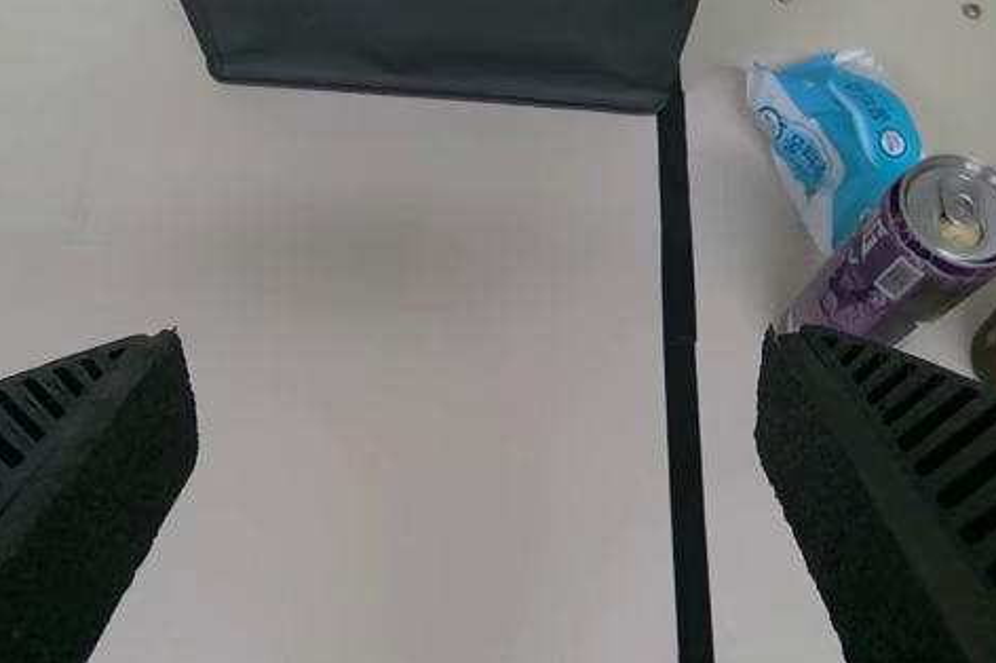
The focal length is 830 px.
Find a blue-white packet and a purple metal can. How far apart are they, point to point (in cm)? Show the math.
Blue-white packet: pixel (840, 131), depth ~ 47.1 cm
Purple metal can: pixel (944, 231), depth ~ 33.8 cm
Offset across the image ~ 6.8 cm
Depth offset = 47.1 - 33.8 = 13.3 cm
Distance = sqrt(offset across the image**2 + depth offset**2) = sqrt(6.8**2 + 13.3**2) = 14.9 cm
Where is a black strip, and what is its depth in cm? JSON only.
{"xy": [676, 224], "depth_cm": 50.0}
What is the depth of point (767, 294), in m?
0.48
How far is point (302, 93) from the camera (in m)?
0.52
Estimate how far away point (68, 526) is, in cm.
8.0
